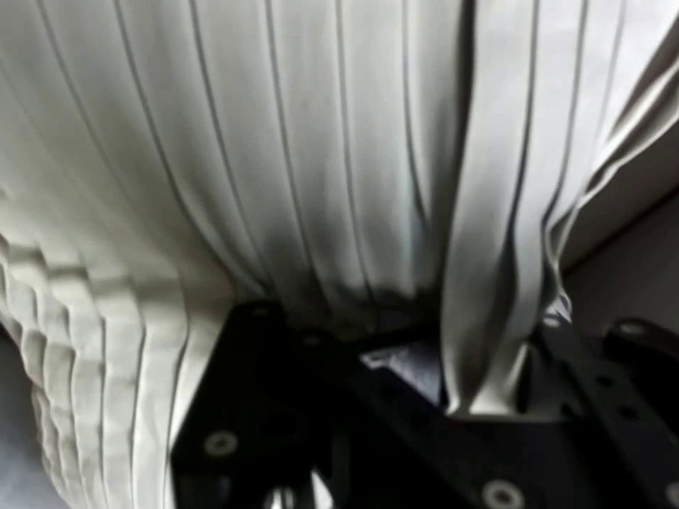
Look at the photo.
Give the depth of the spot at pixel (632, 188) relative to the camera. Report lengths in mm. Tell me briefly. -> Depth: 294 millimeters.
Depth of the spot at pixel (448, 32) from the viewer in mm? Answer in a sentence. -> Its depth is about 101 millimeters.
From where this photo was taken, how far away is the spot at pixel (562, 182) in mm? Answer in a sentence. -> The camera is 119 millimeters from the spot at pixel (562, 182).
